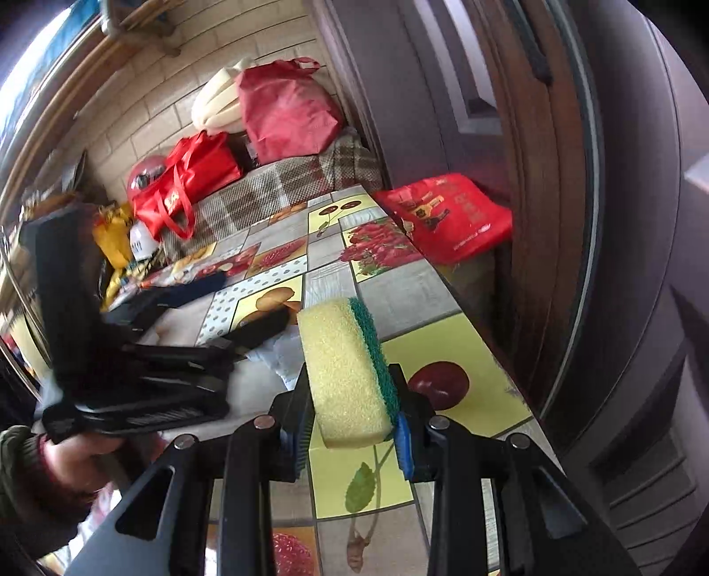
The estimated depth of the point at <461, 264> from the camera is 50.4 centimetres.
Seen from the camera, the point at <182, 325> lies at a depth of 35.2 centimetres.
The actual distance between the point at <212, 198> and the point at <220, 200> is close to 2.9 centimetres.
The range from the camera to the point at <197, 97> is 58.5 centimetres.
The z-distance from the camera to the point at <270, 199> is 71.5 centimetres.
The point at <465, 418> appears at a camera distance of 13.1 centimetres.
